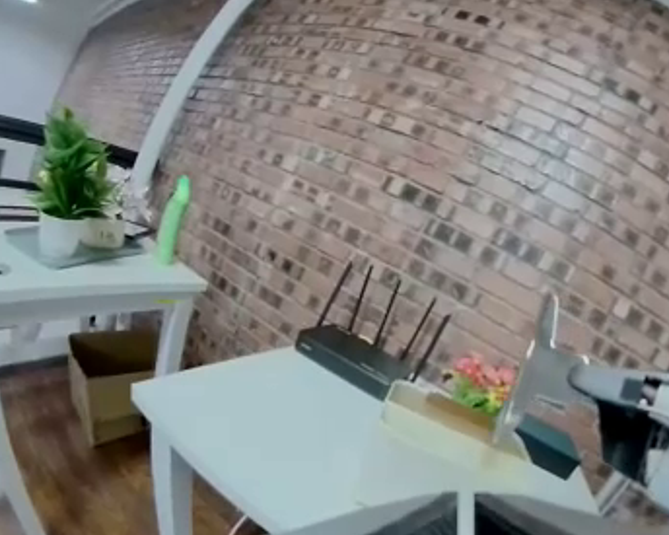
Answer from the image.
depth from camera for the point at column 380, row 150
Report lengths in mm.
It's roughly 899mm from the lens.
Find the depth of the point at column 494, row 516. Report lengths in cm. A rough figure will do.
6cm from the camera.
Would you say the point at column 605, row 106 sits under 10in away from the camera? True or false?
false
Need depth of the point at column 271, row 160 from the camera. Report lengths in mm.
1106mm or so.
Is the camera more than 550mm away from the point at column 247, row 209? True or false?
true
